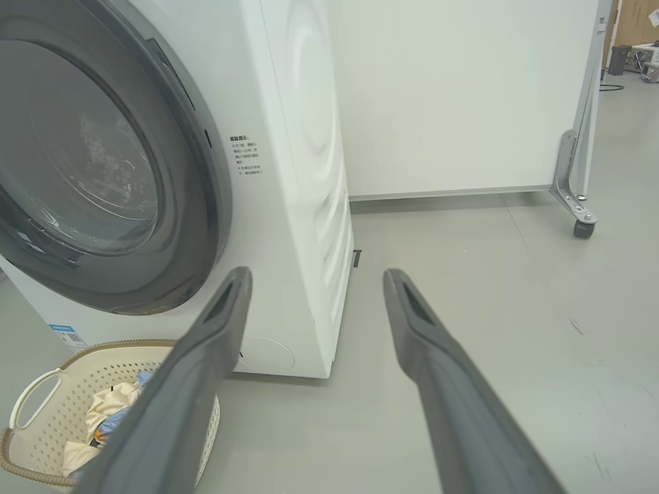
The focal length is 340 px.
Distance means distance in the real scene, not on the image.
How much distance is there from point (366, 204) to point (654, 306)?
0.78m

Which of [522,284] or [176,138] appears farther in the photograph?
[522,284]

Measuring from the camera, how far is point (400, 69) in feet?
2.81

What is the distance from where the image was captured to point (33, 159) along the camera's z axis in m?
0.44

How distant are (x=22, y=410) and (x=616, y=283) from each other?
3.897 ft

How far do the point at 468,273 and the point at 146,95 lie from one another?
0.76 m

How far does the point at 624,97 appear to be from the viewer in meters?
1.86

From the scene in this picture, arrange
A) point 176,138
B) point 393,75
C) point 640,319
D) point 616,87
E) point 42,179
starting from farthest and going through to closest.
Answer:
point 616,87, point 393,75, point 640,319, point 42,179, point 176,138

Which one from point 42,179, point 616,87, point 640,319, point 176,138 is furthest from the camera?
point 616,87

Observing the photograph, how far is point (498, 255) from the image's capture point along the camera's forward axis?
87.8cm

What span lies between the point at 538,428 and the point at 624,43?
3.06 meters

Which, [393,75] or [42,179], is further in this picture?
[393,75]

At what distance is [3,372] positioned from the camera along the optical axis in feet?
2.27

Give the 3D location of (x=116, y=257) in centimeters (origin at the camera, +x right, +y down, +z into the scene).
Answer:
(-32.0, 1.6, 48.0)

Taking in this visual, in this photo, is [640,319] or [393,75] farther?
[393,75]

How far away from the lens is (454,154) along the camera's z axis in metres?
0.97

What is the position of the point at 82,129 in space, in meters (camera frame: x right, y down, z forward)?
(-0.319, -0.152, 0.403)

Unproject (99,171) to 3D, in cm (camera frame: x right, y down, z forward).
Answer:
(-32.1, -10.6, 44.3)

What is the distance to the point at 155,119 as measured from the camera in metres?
0.34

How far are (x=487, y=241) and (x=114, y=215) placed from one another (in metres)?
0.87

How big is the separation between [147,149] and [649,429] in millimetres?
777

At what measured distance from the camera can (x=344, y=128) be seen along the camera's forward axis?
3.104 ft

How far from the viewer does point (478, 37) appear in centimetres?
80.2
